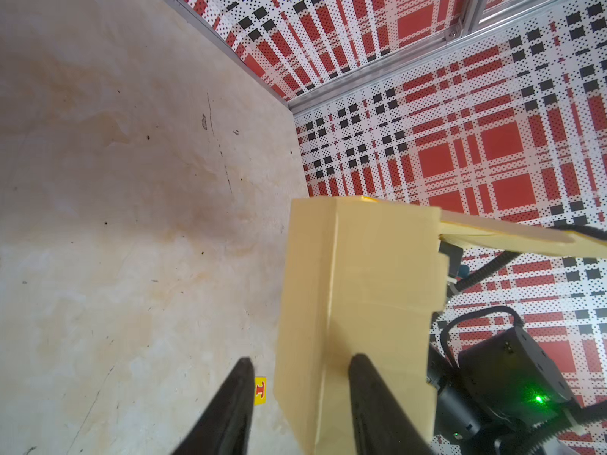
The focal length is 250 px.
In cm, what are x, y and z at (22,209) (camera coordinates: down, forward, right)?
(-1.1, 17.6, -19.4)

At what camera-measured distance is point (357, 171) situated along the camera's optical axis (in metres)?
0.725

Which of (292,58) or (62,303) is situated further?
(292,58)

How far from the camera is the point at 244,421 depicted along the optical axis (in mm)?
83

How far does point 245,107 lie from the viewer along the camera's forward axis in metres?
0.483

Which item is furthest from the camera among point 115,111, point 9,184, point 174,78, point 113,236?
point 174,78

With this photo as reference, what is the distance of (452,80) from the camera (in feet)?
2.055

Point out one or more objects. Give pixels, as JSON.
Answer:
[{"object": "red letter", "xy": [260, 389]}]

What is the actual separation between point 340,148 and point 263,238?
1.339 ft

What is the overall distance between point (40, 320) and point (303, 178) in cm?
58.1

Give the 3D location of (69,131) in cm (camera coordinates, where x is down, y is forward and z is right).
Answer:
(-7.5, 21.1, -19.3)

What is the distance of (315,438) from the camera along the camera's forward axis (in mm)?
84

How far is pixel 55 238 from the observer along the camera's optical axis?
18.9cm

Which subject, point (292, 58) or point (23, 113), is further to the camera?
point (292, 58)

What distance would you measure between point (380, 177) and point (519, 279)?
38.8cm

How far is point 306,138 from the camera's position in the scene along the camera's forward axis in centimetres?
77.7

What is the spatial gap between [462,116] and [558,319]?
480mm

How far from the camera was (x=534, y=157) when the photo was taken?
1.877ft
